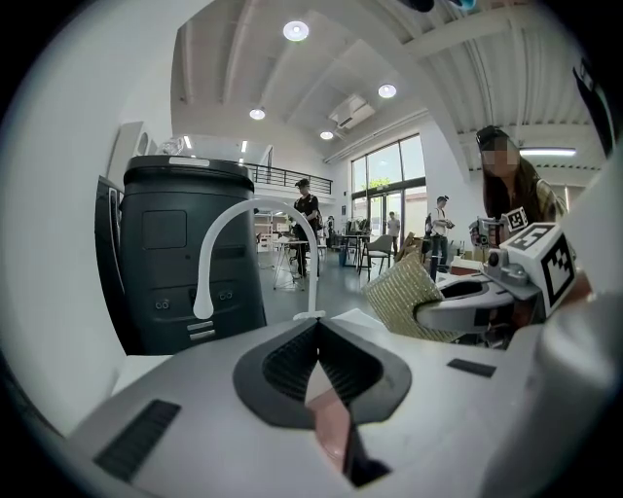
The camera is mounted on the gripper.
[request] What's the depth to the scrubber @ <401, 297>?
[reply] approx. 14.5 centimetres
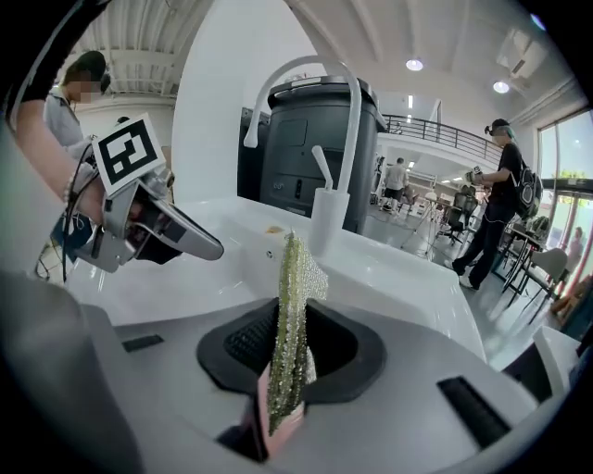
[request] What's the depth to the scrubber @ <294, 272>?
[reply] approx. 10.0 centimetres
